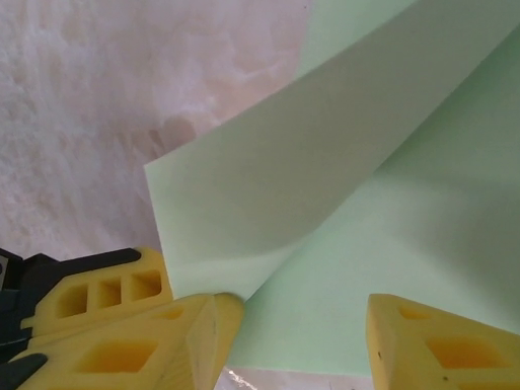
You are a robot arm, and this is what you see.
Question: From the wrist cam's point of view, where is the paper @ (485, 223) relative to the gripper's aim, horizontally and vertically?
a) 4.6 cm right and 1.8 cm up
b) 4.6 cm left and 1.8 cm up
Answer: a) 4.6 cm right and 1.8 cm up

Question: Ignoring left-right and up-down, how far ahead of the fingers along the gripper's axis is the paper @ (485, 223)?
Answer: 1.1 cm.

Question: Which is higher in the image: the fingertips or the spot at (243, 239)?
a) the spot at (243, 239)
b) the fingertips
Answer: a) the spot at (243, 239)

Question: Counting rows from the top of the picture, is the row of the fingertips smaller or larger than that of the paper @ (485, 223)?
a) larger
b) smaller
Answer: a) larger

